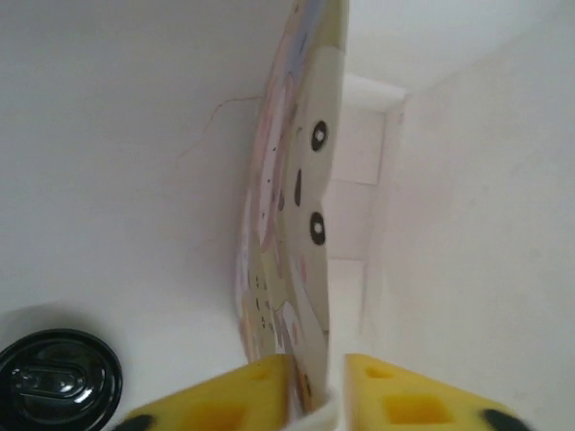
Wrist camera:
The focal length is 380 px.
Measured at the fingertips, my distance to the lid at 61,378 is 28.1 cm.
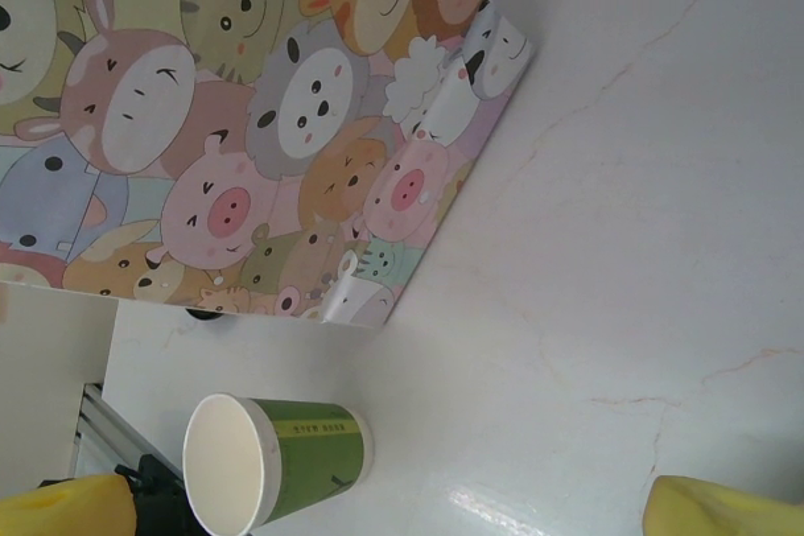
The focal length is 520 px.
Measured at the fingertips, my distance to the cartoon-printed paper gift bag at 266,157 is 18.6 cm.
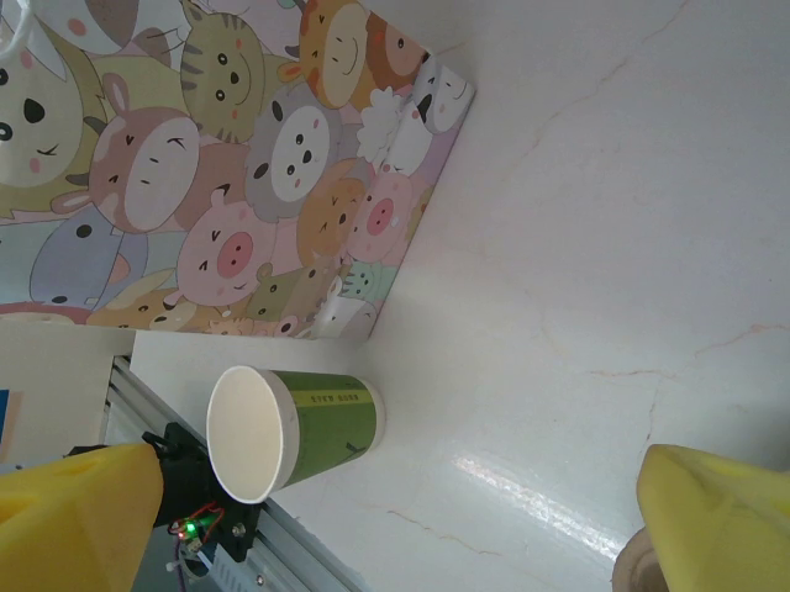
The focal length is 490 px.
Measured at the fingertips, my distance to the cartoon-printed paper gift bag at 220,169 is 17.5 cm.
